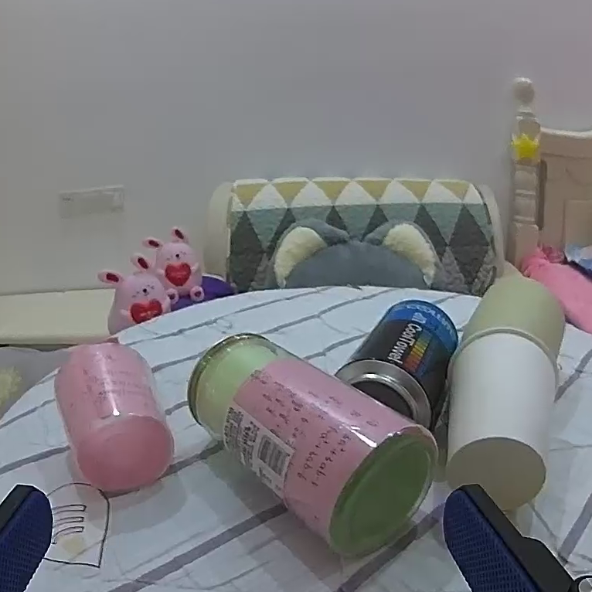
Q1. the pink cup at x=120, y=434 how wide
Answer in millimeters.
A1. 52

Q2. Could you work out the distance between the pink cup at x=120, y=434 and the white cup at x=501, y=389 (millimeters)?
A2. 197

